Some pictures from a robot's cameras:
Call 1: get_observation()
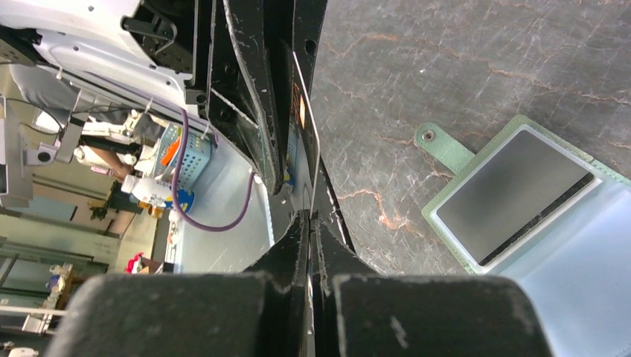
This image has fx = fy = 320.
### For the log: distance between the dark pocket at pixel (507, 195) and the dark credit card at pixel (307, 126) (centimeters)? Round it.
About 16 cm.

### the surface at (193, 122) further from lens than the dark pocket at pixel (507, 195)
Yep.

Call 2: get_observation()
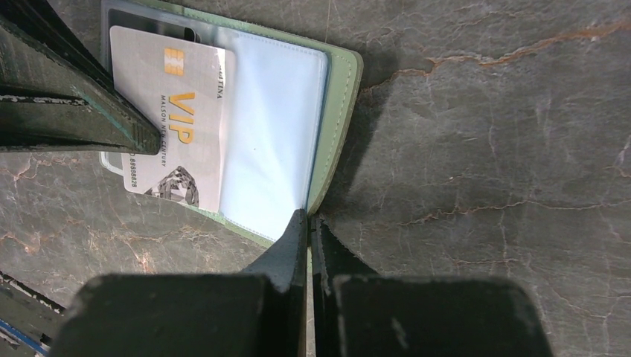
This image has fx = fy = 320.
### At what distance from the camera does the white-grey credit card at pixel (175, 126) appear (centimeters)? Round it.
About 16 cm.

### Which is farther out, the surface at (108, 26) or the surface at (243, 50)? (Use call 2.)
The surface at (108, 26).

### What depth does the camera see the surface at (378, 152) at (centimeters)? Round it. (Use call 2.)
About 14 cm.

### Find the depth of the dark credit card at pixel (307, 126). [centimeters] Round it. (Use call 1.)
About 16 cm.

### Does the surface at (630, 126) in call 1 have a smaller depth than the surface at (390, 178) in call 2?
Nope.

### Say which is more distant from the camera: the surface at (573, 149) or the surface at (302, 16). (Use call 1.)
The surface at (573, 149).

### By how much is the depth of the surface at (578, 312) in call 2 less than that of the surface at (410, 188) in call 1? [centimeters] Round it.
18 cm.

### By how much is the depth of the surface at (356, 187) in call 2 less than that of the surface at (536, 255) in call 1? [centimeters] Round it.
5 cm.

